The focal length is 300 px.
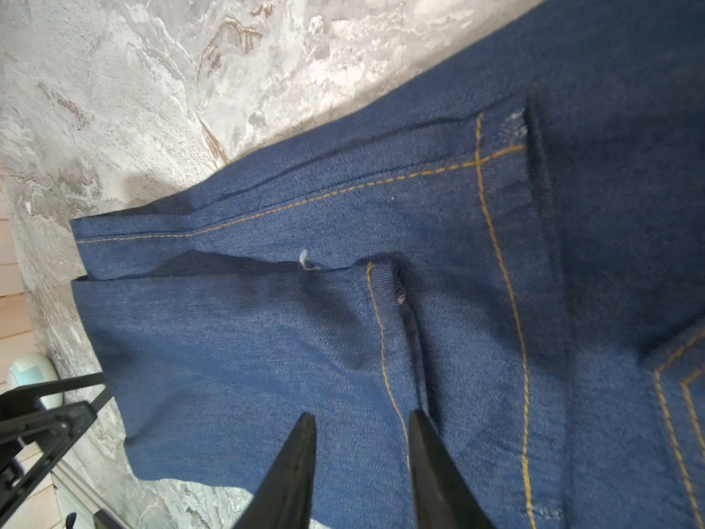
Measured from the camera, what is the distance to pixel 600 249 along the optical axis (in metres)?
0.100

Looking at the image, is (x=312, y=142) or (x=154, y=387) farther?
(x=154, y=387)

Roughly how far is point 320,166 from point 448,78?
0.214 ft

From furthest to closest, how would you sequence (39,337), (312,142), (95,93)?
(39,337) → (95,93) → (312,142)

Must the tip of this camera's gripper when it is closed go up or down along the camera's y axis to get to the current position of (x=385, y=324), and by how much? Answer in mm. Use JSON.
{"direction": "up", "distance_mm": 23}

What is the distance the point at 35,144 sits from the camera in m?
0.367

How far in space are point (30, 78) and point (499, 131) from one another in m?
0.510

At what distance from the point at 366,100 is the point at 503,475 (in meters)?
0.170

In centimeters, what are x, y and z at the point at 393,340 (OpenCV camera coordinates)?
(1.8, 3.2, 13.4)

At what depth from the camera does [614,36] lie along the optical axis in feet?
0.289

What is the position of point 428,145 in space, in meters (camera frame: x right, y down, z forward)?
(0.030, -0.044, 0.116)

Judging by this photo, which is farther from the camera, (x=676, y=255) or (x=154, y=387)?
(x=154, y=387)

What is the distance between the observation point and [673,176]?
8.7 centimetres

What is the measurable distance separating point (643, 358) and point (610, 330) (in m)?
0.012

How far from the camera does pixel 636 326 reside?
0.327ft

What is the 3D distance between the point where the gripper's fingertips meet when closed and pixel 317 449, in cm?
9.9

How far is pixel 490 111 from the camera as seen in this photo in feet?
0.342

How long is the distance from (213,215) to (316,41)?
112mm

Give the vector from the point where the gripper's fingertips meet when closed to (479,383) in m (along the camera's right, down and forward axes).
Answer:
(0.053, -0.001, 0.031)

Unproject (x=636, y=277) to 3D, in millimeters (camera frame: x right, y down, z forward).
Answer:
(95, 4, 97)

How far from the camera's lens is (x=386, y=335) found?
0.446 feet

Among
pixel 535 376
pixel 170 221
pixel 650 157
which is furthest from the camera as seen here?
pixel 170 221

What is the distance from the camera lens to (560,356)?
0.364ft

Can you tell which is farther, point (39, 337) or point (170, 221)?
point (39, 337)

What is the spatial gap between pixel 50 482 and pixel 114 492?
1.039 feet

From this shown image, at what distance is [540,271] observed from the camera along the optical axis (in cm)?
10.7

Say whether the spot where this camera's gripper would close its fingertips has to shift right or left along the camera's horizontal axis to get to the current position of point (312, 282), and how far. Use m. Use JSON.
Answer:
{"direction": "left", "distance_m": 0.022}
